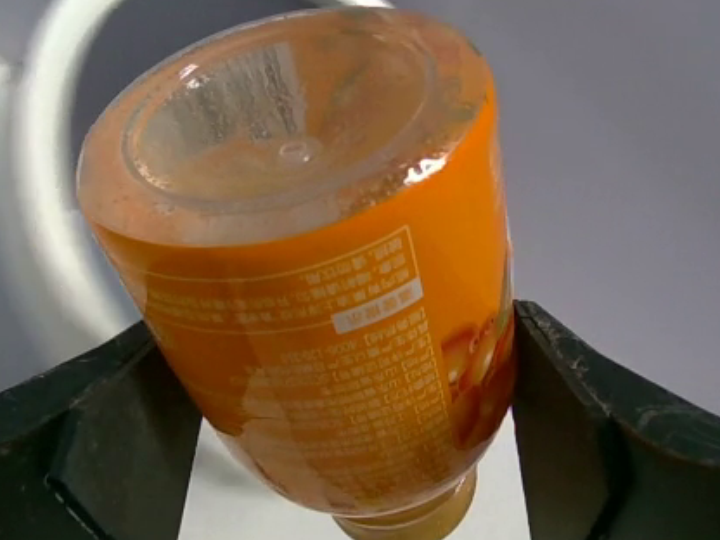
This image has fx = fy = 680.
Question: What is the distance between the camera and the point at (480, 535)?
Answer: Along the camera's viewing axis, the point at (480, 535) is 674 mm out.

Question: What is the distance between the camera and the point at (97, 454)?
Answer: Along the camera's viewing axis, the point at (97, 454) is 92 mm out.

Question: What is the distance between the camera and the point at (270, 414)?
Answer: Along the camera's viewing axis, the point at (270, 414) is 101 mm out.

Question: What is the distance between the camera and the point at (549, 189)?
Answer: Along the camera's viewing axis, the point at (549, 189) is 495 mm out.

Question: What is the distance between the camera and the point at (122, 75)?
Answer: Along the camera's viewing axis, the point at (122, 75) is 351 mm out.

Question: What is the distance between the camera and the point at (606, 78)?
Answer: Along the camera's viewing axis, the point at (606, 78) is 406 mm out.

